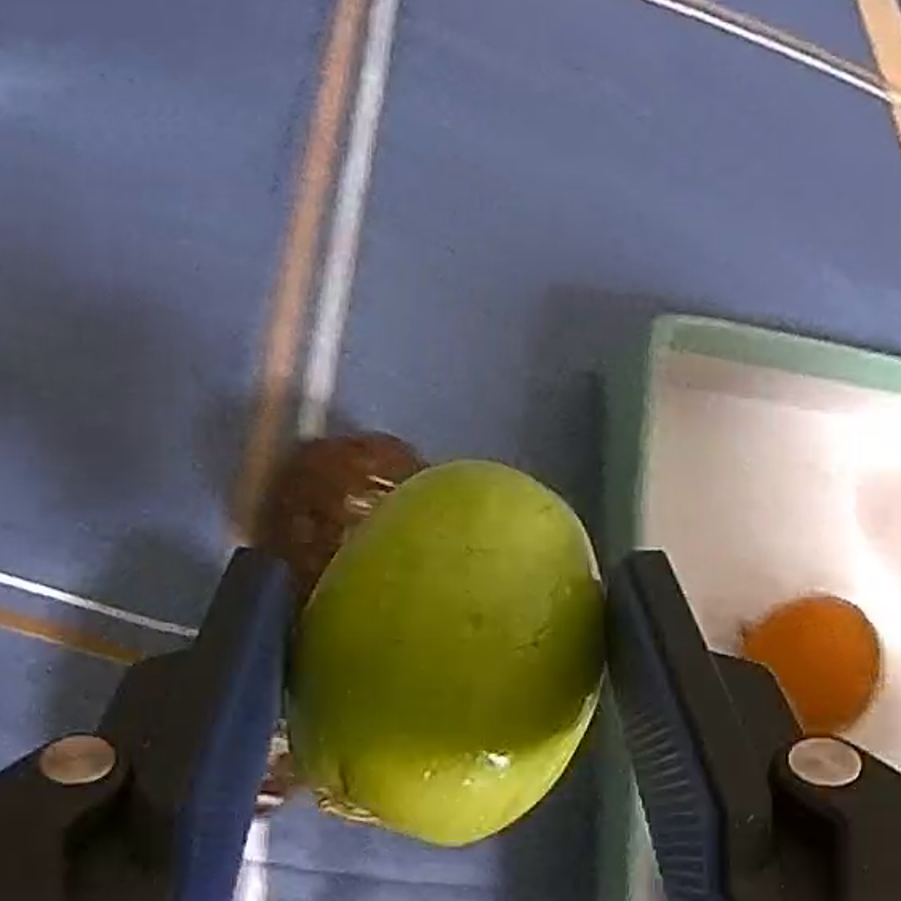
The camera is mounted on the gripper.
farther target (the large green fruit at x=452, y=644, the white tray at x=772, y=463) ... The white tray.
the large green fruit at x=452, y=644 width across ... 3.7 centimetres.
